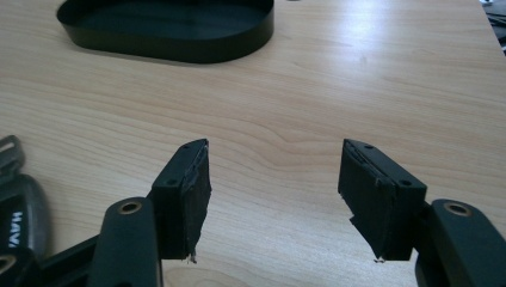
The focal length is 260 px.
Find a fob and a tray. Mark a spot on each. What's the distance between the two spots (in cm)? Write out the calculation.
Fob: at (18, 209), depth ≈ 17.1 cm
Tray: at (173, 30), depth ≈ 34.4 cm
Offset across the image ≈ 20.0 cm
Depth offset = 34.4 - 17.1 = 17.3 cm
Distance = √(offset across the image² + depth offset²) = √(20.0² + 17.3²) = 26.4 cm
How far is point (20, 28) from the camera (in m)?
0.383
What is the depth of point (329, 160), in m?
0.200
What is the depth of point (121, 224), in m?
0.060
